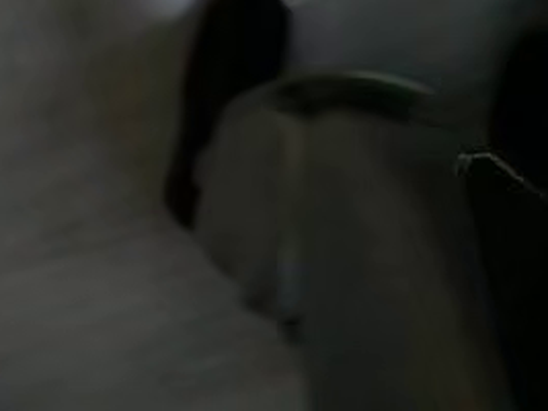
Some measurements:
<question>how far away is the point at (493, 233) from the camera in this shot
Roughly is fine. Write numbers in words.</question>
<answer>eleven centimetres</answer>
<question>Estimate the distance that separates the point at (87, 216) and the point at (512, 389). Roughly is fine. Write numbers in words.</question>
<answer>fifty-five centimetres</answer>
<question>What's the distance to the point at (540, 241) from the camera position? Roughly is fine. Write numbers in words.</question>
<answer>ten centimetres</answer>
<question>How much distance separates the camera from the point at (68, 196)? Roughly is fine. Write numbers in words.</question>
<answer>sixty-two centimetres</answer>
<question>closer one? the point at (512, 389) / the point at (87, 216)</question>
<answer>the point at (512, 389)</answer>
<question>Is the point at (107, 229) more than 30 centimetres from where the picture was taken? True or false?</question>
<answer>true</answer>
